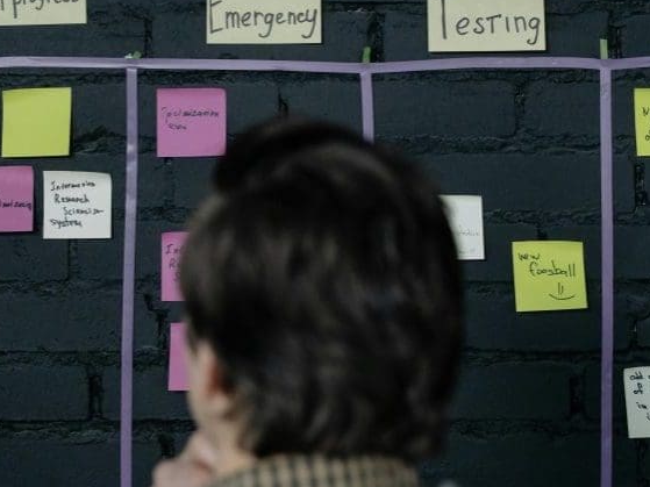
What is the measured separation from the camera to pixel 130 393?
5.16ft

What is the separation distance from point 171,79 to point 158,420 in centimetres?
51

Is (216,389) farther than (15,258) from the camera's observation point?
No

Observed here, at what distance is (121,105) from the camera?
1.59m

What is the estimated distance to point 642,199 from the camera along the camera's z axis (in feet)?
5.31

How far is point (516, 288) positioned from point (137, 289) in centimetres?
57

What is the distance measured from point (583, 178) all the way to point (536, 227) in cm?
10

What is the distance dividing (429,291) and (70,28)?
3.29ft

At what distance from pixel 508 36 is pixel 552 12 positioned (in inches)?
3.1

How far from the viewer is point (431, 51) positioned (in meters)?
1.61

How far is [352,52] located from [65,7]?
17.2 inches

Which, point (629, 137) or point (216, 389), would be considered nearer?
point (216, 389)

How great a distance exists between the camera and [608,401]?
160 cm

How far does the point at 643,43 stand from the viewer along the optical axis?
1621mm

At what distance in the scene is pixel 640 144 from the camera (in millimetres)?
1614

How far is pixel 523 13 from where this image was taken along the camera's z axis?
1613mm

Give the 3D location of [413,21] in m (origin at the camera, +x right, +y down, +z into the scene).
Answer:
(0.13, -0.33, 1.61)

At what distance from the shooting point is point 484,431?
5.24ft

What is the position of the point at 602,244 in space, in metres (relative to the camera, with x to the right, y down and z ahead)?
(0.42, 0.00, 1.61)

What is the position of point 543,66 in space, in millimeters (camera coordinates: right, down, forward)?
(327, -264, 1611)
